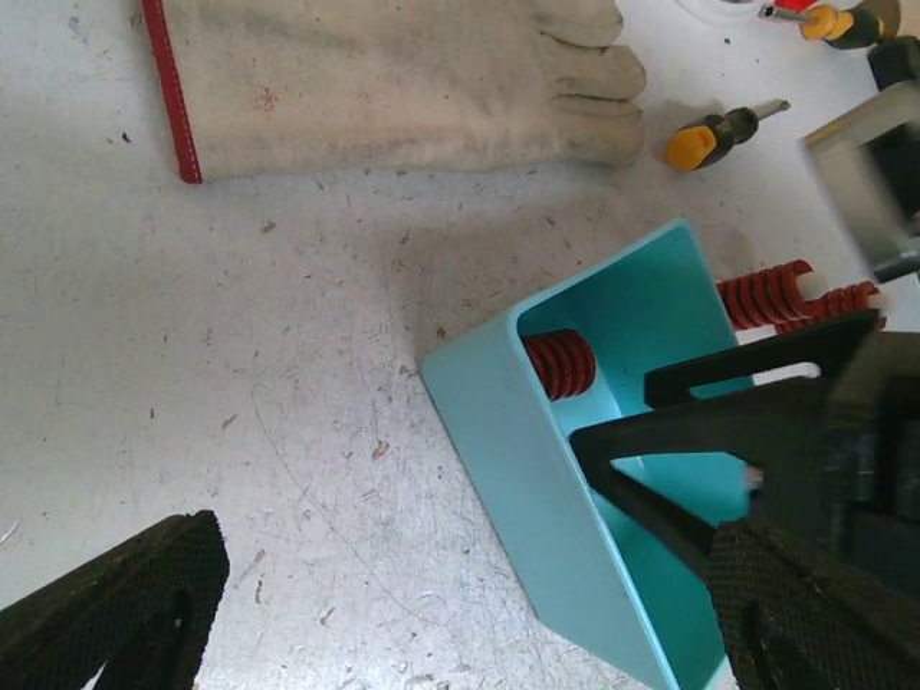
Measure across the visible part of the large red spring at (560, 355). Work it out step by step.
Physical span ~ 3.0 cm
Endpoints: (550, 332), (579, 395)
Span in pixels = sqrt((579 - 550)**2 + (395 - 332)**2) = 69 px
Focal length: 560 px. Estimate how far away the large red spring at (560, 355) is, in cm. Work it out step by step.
Depth = focal length * physical span / span in pixels = 560 * 3.0 / 69 = 24.3 cm
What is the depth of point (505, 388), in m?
0.18
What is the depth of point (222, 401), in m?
0.18
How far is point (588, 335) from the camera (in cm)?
27.2
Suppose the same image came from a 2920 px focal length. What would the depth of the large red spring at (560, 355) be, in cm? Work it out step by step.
Depth = focal length * physical span / span in pixels = 2920 * 3.0 / 69 = 127.0 cm
